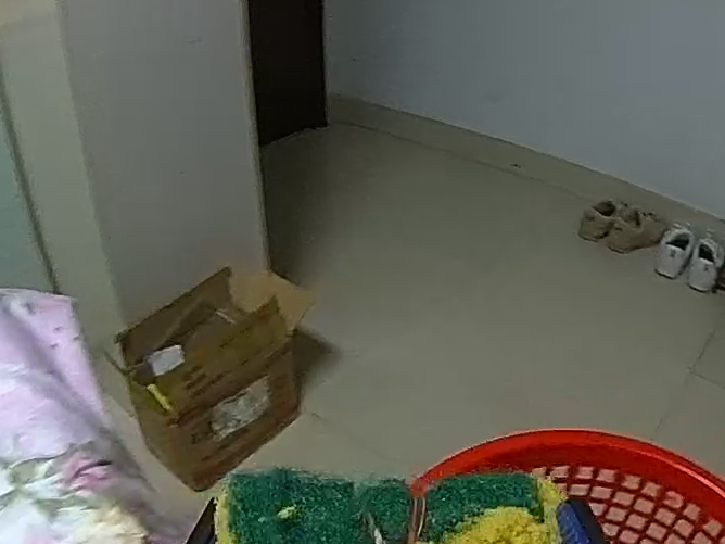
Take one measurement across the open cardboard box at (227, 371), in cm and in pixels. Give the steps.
Actual size ~ 30.3 cm
Endpoints: (180, 295), (271, 440)
Apparent size = sqrt((271 - 180)**2 + (440 - 295)**2) = 171 px
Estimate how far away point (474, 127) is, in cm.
210.8
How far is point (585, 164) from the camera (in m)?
1.932
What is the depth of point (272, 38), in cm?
206.5
